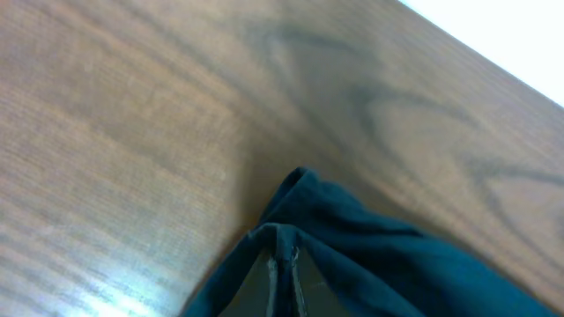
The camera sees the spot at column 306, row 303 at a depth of 6.1 centimetres.
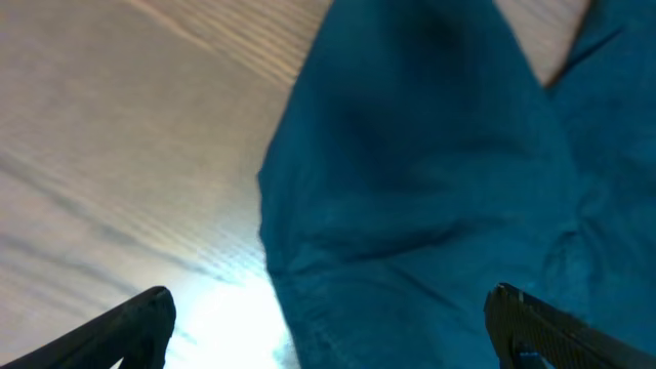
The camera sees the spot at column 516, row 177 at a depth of 32.7 centimetres.
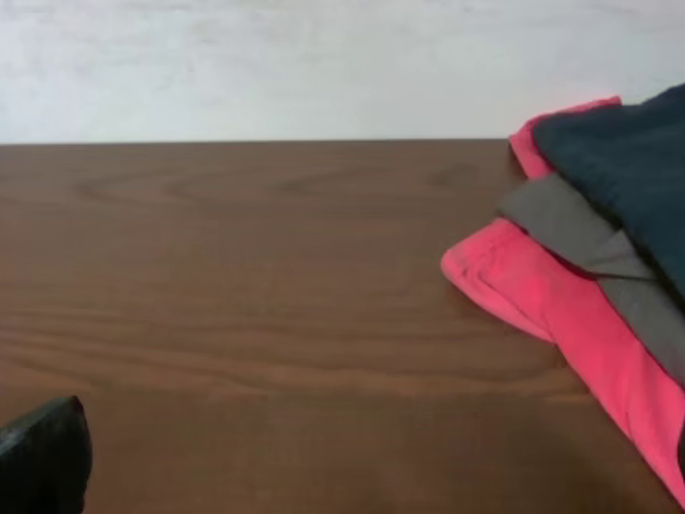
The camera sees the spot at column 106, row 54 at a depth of 60.3 centimetres.
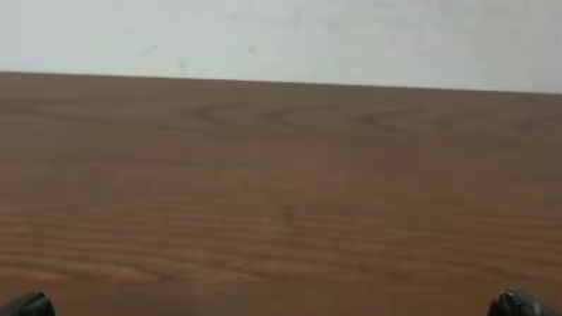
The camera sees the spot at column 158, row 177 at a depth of 41.1 centimetres.
